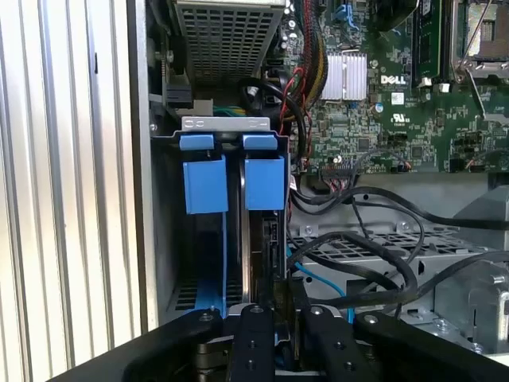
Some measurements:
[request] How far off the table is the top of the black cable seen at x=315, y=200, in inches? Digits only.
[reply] 0.8
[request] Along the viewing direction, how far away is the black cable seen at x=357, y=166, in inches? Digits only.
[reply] 12.1
